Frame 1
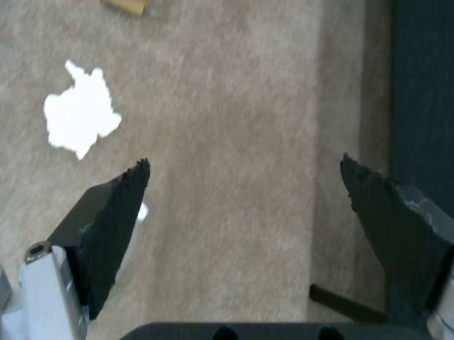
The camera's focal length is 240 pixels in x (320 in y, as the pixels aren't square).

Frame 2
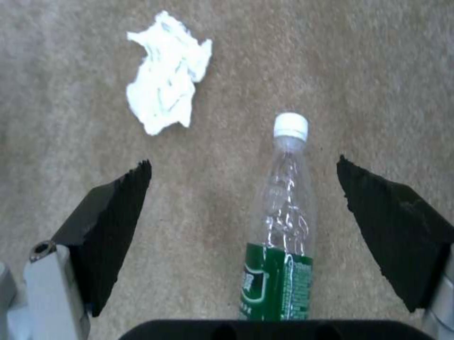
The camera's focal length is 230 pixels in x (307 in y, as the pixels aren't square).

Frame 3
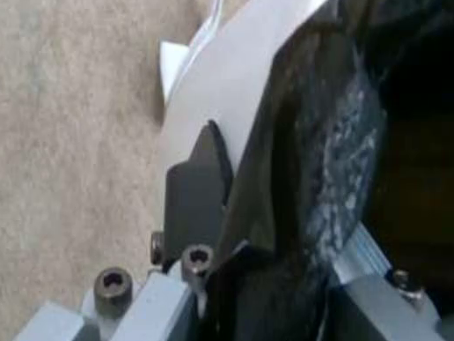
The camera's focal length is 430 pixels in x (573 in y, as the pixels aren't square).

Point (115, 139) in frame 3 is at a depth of 21.6 in.
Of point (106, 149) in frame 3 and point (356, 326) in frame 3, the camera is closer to point (356, 326) in frame 3.
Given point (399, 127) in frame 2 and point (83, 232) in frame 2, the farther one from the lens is point (399, 127) in frame 2.
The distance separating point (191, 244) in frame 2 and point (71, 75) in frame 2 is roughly 9.4 in.
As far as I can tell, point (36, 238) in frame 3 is 16.9 in from the camera.
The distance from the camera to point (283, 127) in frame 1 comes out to 21.1 in.
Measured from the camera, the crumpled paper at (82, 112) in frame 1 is 15.2 in away.
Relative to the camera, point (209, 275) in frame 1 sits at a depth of 17.5 in.
